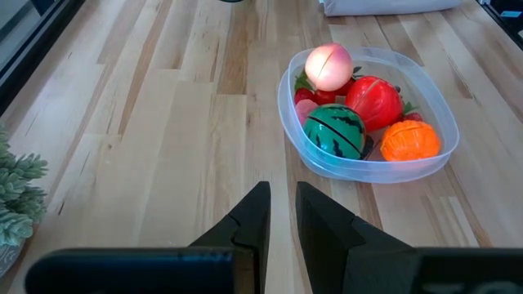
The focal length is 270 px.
1. Give an estimate of the distance between the red tomato at (373, 99) and the dark green watermelon at (335, 129). (in centimeters)
5.3
2. Tell me which of the pink peach at (329, 66) and the dark green watermelon sits nearer to the lens.
dark green watermelon
3. how wide would u say the pink peach at (329, 66) is
(in centimeters)
4.9
4. What's the grasp width for the dark green watermelon in centimeters?
5.7
5. Judging by the image, how wide do you think the red tomato at (373, 99) is in centimeters?
5.6
6. The red tomato at (373, 99) is how far from the camera in centimeters?
25.5
